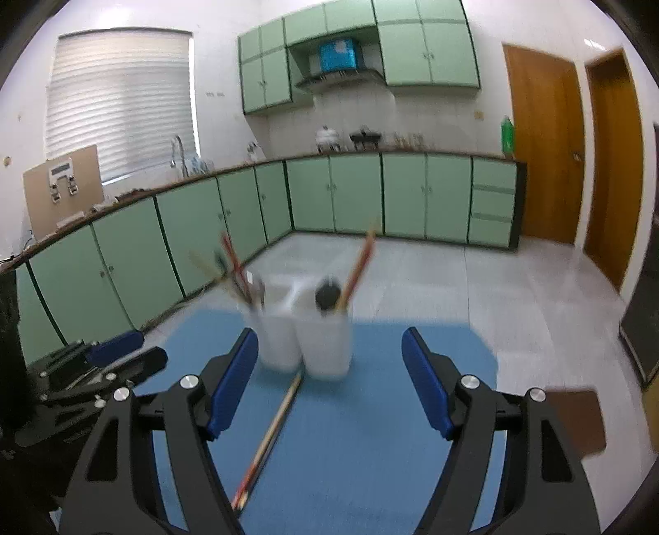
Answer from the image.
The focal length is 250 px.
What's the additional depth of the point at (314, 206) compared with the mat at (391, 412)?
=> 1.98 m
How far away from the viewer does the cups at (307, 342) sit?
=> 0.29 m
Could you estimate how far the point at (513, 406) is from the camera?
=> 0.06 m
What's the camera's distance to the point at (427, 163)?
=> 1.66 m
From where this photo was taken, how far away is the point at (337, 434)?
=> 0.25 m
